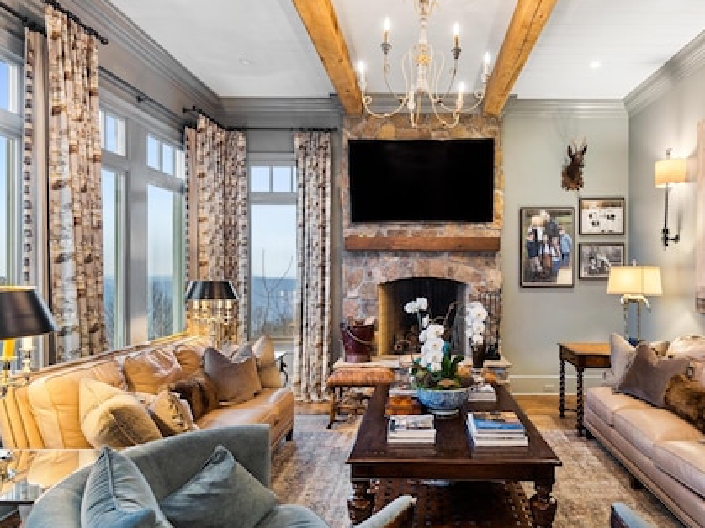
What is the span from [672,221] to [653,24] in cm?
169

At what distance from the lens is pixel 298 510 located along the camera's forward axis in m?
2.07

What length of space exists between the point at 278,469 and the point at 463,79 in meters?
3.72

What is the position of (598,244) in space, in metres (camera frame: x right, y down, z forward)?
(2.68, -0.21, 5.33)

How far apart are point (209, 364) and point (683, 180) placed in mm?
4044

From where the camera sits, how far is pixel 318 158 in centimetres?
559

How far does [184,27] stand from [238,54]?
54 cm

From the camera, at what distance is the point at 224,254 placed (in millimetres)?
5642

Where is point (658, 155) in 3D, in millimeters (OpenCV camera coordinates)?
(2922, -1040, 4602)

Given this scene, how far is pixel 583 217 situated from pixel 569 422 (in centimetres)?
220

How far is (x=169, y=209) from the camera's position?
207 inches

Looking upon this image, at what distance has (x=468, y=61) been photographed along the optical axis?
14.4 feet

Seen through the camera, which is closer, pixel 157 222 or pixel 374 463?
pixel 374 463

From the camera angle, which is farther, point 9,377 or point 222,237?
point 222,237

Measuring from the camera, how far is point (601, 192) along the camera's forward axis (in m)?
5.34

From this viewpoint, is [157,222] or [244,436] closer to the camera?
[244,436]

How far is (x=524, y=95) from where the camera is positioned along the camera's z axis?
5.30 m

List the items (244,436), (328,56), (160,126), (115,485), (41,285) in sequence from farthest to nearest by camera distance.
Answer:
(160,126)
(328,56)
(41,285)
(244,436)
(115,485)

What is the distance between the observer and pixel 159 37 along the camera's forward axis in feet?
14.2

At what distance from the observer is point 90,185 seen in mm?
3523

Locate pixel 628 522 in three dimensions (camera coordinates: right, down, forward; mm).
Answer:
(648, 608, 1123)

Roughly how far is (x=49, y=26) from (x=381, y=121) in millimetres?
3042

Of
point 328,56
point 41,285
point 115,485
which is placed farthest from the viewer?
point 328,56
